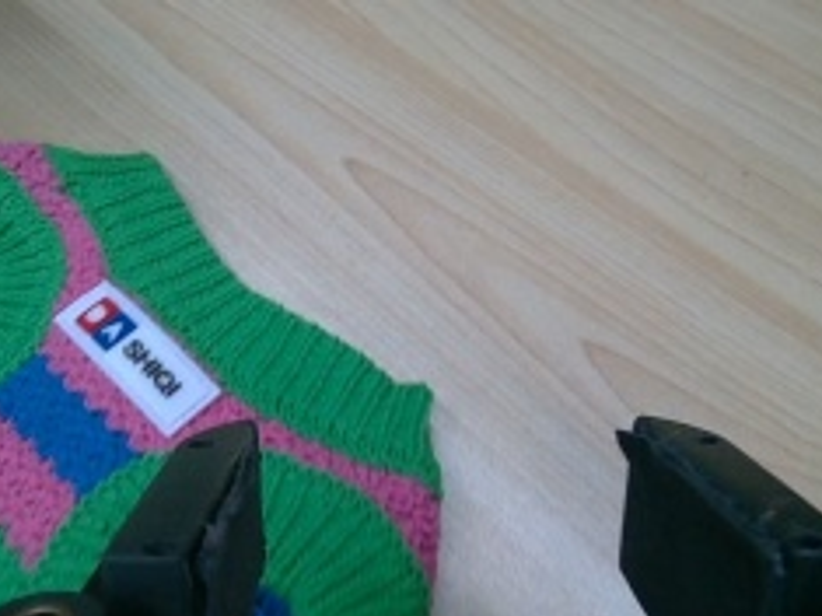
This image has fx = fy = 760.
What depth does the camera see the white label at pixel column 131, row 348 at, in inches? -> Depth: 6.1 in.
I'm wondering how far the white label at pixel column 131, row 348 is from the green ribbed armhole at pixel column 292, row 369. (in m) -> 0.033 m
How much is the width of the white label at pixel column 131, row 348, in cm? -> 1.4 cm wide.
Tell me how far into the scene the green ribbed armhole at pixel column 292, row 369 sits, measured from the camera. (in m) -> I'd estimate 0.157 m.
